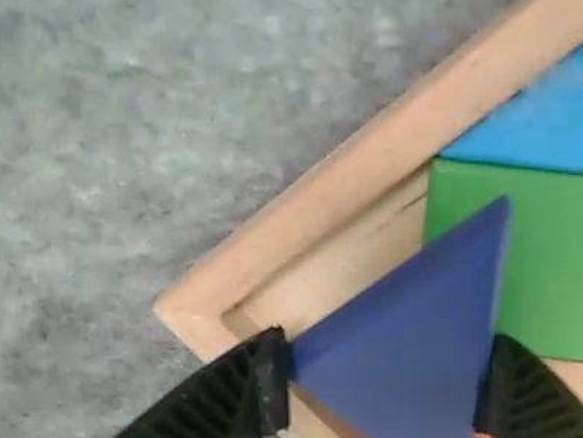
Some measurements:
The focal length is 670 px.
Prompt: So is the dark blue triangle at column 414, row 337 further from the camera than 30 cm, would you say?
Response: No

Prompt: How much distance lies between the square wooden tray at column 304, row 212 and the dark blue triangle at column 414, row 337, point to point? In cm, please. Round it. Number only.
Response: 3

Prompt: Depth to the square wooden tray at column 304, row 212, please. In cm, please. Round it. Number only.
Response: 12

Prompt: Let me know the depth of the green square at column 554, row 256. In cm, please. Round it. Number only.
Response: 12

